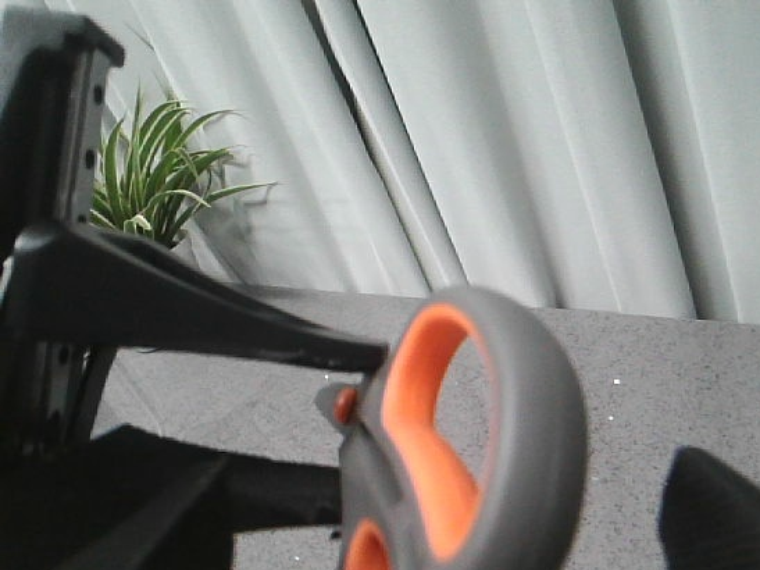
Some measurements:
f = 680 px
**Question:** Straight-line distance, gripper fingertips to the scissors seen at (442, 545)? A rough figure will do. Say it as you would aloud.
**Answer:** Four centimetres.

